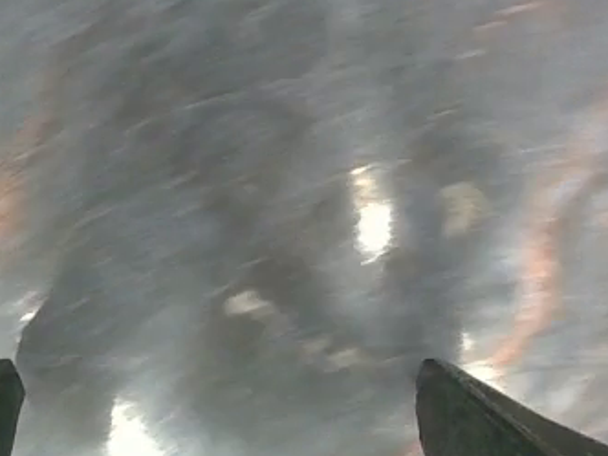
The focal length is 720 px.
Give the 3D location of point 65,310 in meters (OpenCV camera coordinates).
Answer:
(-0.051, 0.018, 0.148)

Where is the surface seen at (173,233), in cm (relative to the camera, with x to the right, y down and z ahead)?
(-2.7, 0.1, 14.7)

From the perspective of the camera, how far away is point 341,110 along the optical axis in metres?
0.145

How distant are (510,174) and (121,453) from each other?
0.101 meters

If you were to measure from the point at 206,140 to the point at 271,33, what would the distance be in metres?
0.024

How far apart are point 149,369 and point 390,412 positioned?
0.174 feet

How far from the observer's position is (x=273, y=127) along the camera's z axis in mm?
145

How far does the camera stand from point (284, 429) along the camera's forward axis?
0.154 meters

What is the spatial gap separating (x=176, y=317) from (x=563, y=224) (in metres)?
0.081

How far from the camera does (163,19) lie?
140 mm

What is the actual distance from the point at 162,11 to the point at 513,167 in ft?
0.248

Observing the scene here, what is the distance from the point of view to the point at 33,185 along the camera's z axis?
0.472 ft

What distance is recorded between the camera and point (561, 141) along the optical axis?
0.148 meters

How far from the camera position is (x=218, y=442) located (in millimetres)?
154

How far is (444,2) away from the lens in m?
0.143

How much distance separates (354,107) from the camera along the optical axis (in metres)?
0.145

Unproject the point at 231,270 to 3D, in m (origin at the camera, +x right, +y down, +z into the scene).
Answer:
(-0.015, 0.009, 0.149)

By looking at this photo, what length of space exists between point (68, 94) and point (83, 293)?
0.041 meters
